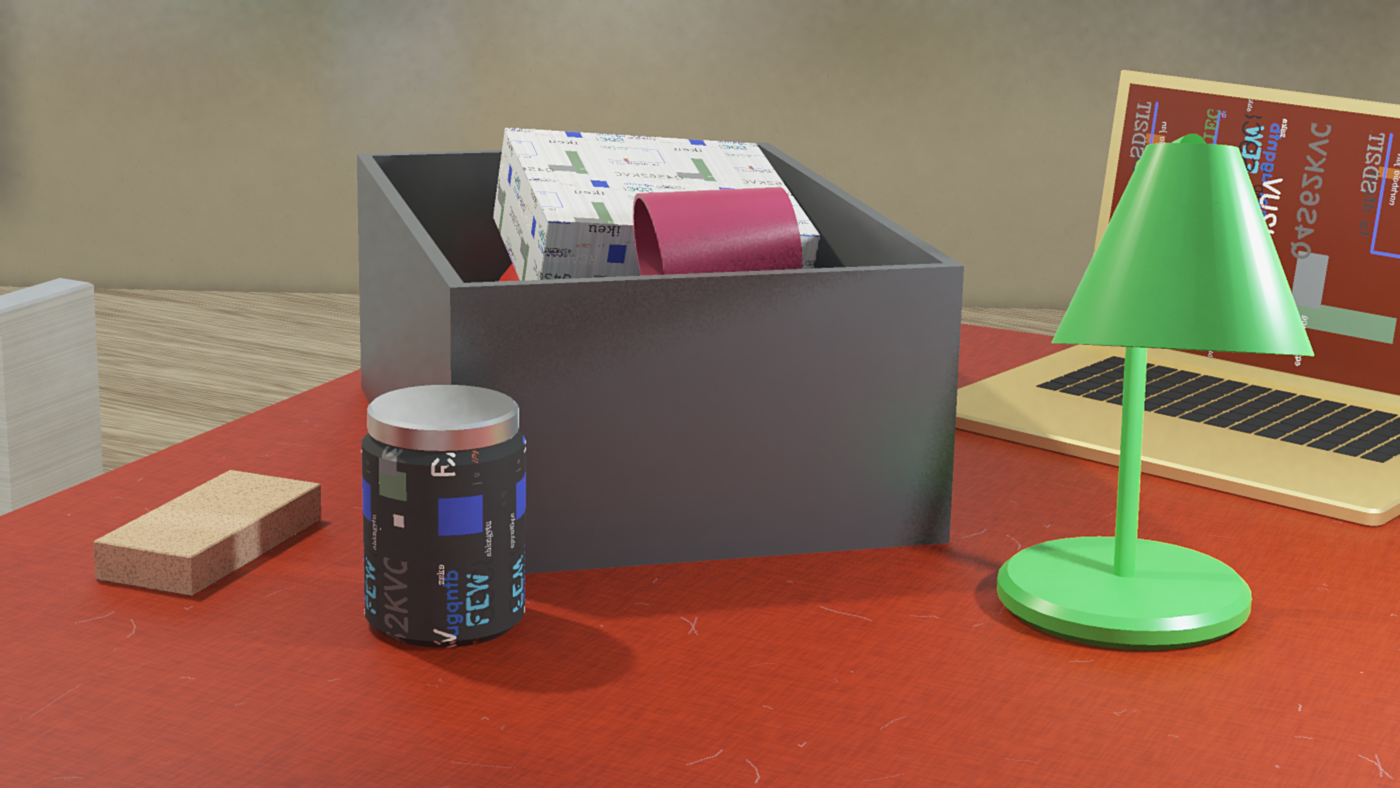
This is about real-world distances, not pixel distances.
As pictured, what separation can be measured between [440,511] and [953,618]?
292 mm

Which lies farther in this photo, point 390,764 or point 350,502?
point 350,502

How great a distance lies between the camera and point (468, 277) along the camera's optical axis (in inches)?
68.47

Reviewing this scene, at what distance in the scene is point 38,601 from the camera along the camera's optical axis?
1.333 m

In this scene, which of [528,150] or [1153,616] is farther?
[528,150]

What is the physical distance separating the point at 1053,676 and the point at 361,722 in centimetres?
35.6

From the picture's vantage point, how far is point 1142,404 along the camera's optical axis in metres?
1.353

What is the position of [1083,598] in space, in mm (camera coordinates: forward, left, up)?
(1321, -208, -111)

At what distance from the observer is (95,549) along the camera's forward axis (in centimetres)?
136.1

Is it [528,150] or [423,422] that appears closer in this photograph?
[423,422]

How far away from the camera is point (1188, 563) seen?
54.24 inches

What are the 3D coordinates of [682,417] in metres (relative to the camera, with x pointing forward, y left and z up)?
(1.389, 0.010, -0.013)

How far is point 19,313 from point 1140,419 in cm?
213.8

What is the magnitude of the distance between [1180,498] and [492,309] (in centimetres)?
48.0

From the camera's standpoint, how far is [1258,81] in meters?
5.082

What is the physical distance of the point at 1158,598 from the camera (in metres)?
1.323

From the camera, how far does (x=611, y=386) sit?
1373 millimetres
